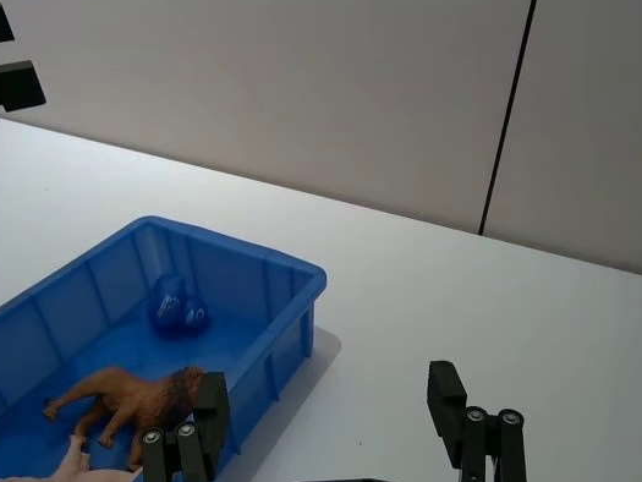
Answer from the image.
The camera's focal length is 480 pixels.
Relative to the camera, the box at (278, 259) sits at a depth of 36 cm.
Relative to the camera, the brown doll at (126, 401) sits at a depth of 30 cm.
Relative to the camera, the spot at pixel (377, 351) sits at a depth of 38 cm.
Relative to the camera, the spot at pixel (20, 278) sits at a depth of 46 cm.
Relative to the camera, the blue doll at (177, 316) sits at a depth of 38 cm.
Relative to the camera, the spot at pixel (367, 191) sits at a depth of 56 cm.
